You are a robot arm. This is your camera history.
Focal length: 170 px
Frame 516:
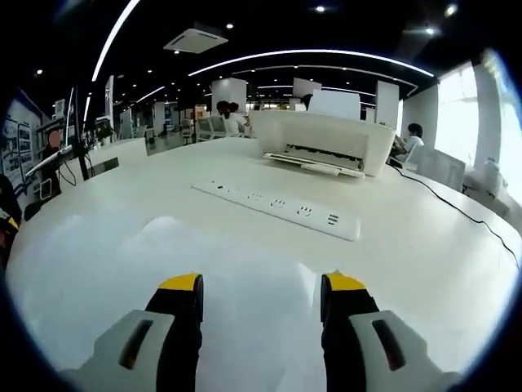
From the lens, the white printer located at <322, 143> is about 0.485 metres away.
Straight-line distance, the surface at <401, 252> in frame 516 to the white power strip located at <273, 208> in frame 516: 0.196 metres.
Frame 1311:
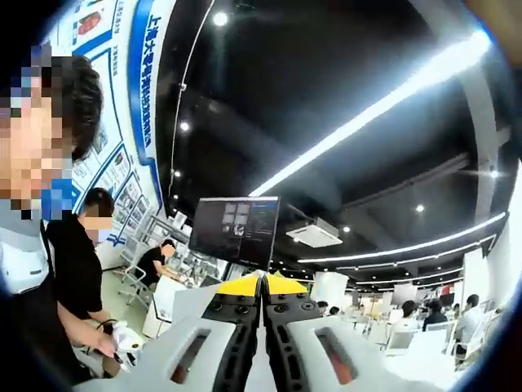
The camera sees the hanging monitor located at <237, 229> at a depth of 0.882 metres.
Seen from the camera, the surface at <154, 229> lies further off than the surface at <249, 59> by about 3.238 metres.
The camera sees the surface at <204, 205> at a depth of 1.084 metres.
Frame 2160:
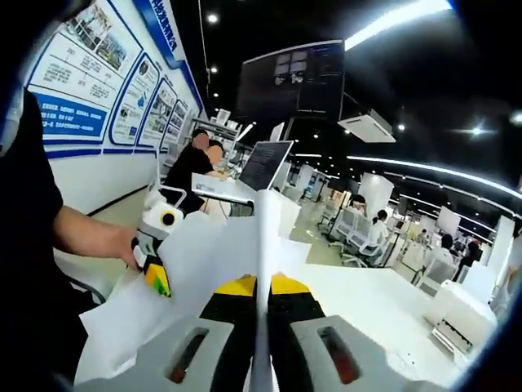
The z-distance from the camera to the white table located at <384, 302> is 0.394 metres.
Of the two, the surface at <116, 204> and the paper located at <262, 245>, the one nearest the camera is the paper located at <262, 245>.
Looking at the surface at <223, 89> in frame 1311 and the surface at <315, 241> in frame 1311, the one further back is the surface at <315, 241> in frame 1311.
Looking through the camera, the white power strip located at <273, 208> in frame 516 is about 0.254 metres away.
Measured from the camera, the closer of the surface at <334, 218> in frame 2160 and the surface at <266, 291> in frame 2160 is the surface at <266, 291> in frame 2160.
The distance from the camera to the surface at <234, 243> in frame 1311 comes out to 0.856 metres.
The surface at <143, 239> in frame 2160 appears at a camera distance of 0.224 metres.
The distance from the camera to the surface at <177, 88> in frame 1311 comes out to 1.763 metres.
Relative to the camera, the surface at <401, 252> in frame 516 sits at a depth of 0.157 metres.
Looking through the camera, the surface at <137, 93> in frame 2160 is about 1.342 metres away.
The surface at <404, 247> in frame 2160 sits 3.762 metres from the camera.
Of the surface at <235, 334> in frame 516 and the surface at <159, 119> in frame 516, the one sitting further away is the surface at <159, 119> in frame 516.
